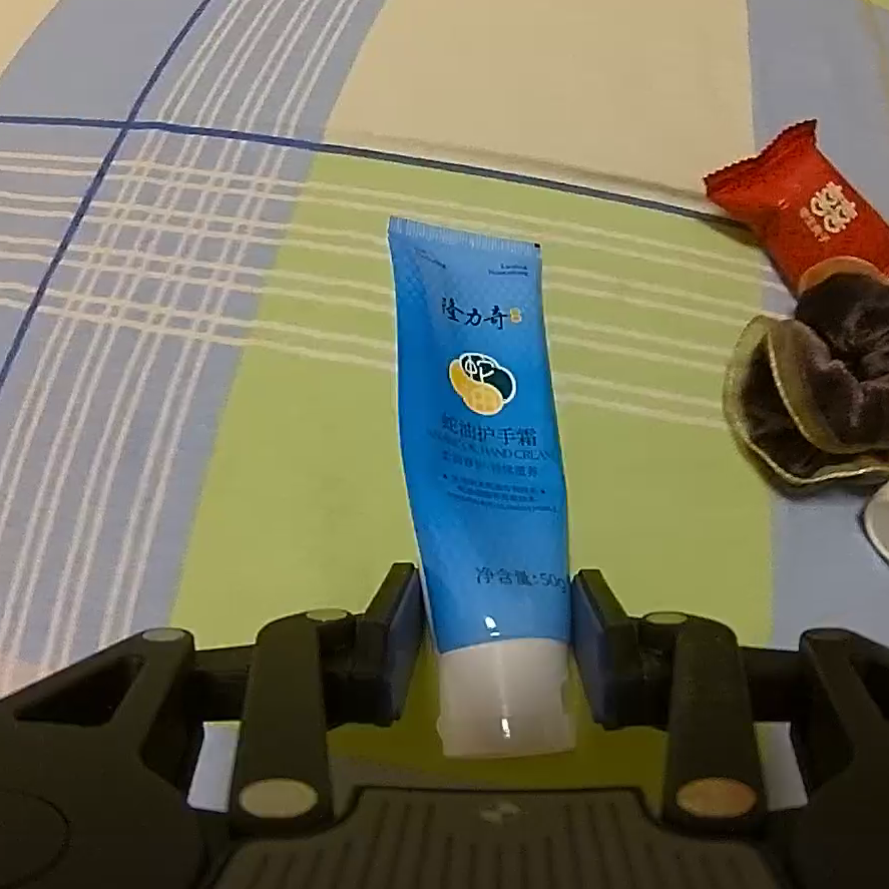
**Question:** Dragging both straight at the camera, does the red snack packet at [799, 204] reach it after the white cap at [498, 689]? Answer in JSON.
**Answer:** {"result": "yes"}

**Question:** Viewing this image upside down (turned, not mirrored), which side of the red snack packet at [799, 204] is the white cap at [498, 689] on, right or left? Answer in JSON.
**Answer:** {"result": "right"}

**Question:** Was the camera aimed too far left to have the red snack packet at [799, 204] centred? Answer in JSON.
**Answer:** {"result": "yes"}

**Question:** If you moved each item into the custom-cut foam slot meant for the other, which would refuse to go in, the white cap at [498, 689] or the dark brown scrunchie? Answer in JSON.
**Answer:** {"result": "the dark brown scrunchie"}

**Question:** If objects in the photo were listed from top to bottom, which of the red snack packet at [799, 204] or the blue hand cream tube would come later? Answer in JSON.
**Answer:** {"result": "the blue hand cream tube"}

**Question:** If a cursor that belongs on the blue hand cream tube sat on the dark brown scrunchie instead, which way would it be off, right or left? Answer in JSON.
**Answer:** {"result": "right"}

